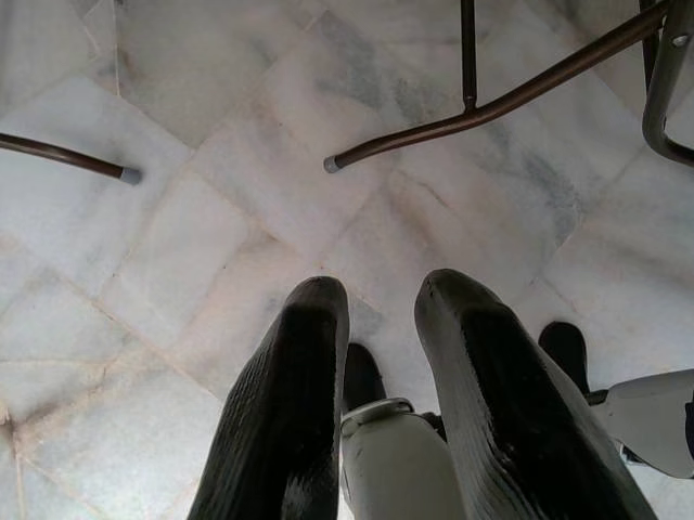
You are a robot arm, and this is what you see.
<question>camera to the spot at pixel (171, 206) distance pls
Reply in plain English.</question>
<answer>Seen from the camera, the spot at pixel (171, 206) lies at a depth of 71.2 centimetres.</answer>
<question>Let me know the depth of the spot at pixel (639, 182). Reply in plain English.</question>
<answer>Measured from the camera, the spot at pixel (639, 182) is 71.4 centimetres away.</answer>
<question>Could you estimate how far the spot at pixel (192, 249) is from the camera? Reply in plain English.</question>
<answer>The spot at pixel (192, 249) lies at roughly 70.1 centimetres from the camera.</answer>
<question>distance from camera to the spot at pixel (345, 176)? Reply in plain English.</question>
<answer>From where the picture was taken, the spot at pixel (345, 176) is about 71.9 centimetres away.</answer>
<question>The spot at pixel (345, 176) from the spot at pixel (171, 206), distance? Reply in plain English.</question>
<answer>The direct distance between the spot at pixel (345, 176) and the spot at pixel (171, 206) works out to 28.5 centimetres.</answer>
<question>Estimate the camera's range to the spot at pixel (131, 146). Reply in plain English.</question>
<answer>Measured from the camera, the spot at pixel (131, 146) is 72.8 centimetres away.</answer>
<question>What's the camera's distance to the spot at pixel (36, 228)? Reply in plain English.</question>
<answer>Measured from the camera, the spot at pixel (36, 228) is 71.0 centimetres away.</answer>
